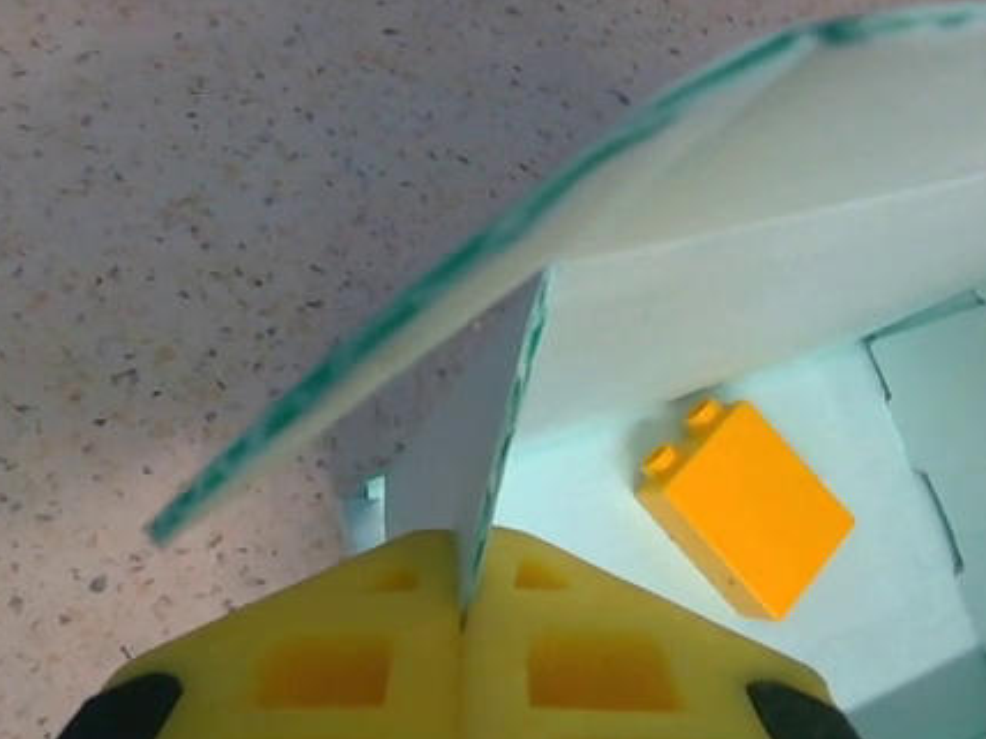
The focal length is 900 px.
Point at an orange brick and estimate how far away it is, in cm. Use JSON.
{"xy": [747, 507], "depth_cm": 20.3}
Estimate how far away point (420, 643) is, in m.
0.068
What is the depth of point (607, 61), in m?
0.272
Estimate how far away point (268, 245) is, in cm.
22.1
